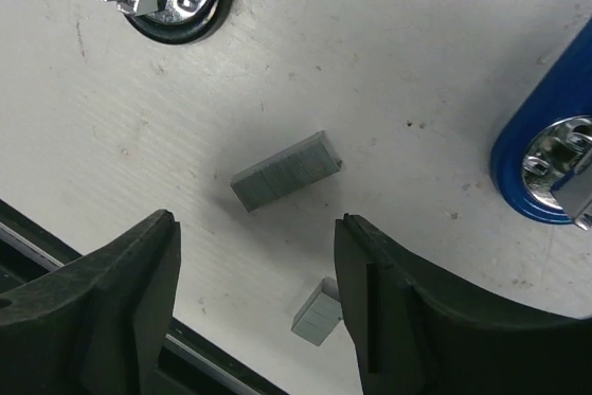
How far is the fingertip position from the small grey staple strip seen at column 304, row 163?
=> The fingertips are 2.4cm from the small grey staple strip seen at column 304, row 163.
